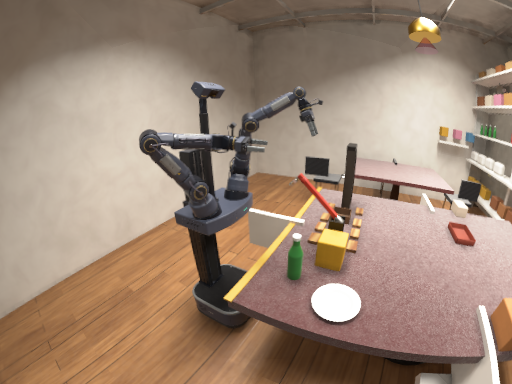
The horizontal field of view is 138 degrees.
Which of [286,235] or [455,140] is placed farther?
[455,140]

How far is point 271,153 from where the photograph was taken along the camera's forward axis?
5.05 meters

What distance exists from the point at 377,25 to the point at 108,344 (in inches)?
236.96

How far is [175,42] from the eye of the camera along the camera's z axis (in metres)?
2.54

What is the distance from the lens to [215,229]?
1.09m

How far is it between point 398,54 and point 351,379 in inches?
190.61

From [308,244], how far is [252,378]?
98.3 centimetres

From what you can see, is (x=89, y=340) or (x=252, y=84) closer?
(x=89, y=340)

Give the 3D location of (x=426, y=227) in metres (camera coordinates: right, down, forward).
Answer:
(1.295, 0.270, 1.242)

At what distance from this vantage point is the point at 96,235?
208.9cm

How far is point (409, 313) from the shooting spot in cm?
64.6

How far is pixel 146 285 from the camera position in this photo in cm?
181.4

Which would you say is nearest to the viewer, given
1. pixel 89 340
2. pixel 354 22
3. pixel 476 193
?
pixel 89 340

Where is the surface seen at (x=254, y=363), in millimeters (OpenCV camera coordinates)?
(-10, 1169, 1125)

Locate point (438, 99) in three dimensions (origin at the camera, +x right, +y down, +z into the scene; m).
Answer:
(3.508, -1.778, 2.755)

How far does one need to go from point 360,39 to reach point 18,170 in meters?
5.62

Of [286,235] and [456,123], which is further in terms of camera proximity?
[456,123]

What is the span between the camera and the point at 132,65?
82.30 inches

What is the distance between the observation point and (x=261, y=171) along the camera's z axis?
5.37 metres

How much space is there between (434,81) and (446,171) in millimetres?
1809

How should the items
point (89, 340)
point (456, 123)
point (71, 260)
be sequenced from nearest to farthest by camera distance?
point (89, 340), point (71, 260), point (456, 123)

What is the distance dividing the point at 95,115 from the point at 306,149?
4.03m

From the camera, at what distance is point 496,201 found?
1687 millimetres
